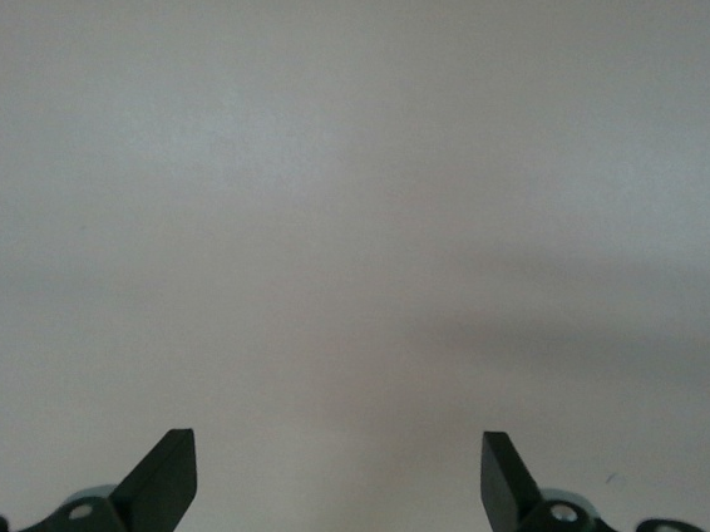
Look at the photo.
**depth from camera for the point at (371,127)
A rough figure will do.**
579 millimetres

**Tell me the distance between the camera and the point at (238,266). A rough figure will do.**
615 millimetres

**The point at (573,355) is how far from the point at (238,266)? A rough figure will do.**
438 millimetres

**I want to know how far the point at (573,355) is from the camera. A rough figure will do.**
604 millimetres

